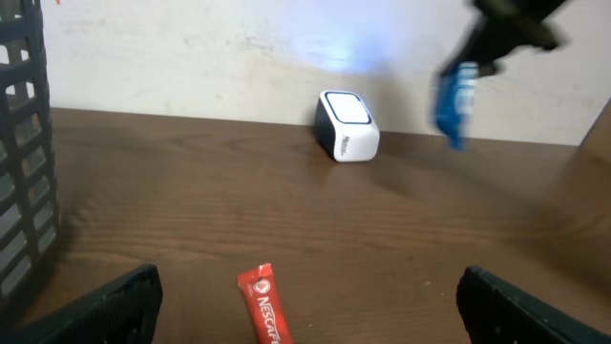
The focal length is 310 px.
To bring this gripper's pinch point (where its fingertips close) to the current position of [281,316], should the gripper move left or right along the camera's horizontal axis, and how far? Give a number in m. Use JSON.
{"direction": "left", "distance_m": 0.022}

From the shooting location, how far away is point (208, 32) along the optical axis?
0.519m

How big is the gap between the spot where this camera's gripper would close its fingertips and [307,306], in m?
0.211

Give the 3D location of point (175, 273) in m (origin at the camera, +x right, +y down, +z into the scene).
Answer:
(-0.124, 0.095, 0.289)

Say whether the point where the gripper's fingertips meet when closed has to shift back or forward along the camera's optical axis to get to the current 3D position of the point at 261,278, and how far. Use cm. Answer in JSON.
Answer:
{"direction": "forward", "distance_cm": 19.3}

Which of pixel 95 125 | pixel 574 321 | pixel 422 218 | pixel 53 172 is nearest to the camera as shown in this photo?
pixel 574 321

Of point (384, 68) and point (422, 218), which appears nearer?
point (422, 218)

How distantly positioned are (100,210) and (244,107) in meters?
0.328

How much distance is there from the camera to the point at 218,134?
544mm

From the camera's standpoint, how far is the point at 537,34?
11.66 inches

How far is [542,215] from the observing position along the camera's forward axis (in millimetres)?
511

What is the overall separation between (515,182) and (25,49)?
2.336 ft

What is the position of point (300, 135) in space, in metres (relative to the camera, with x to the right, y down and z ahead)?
(-0.015, -0.073, 0.603)

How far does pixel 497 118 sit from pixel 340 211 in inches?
22.42

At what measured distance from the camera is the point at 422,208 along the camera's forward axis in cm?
46.1

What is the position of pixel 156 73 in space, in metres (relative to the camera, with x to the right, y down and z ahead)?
(-0.263, -0.172, 0.533)

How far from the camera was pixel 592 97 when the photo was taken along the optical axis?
2.572 feet

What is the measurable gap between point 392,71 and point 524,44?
0.338m

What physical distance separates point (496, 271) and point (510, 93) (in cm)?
52.6

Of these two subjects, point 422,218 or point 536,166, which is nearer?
point 422,218

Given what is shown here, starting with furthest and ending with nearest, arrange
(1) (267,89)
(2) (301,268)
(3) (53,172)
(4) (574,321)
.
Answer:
(1) (267,89)
(2) (301,268)
(3) (53,172)
(4) (574,321)

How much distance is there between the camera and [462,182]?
56.0 centimetres

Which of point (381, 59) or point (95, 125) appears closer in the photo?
point (95, 125)

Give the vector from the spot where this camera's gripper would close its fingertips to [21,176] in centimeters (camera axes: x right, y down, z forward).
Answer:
(-17.6, -3.2, 9.4)

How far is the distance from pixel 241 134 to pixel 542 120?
0.763 m

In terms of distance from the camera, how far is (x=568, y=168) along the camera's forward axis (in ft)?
2.364

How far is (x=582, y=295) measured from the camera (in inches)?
14.27
